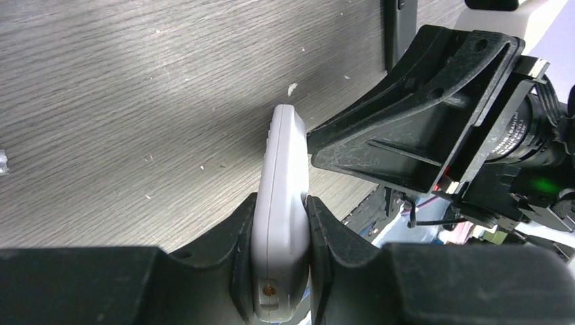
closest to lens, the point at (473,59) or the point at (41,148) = point at (41,148)
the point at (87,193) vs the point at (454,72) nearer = point at (87,193)
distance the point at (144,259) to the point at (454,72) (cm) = 18.0
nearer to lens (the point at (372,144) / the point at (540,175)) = point at (372,144)
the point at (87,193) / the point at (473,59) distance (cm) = 20.9
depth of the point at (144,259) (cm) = 3.5
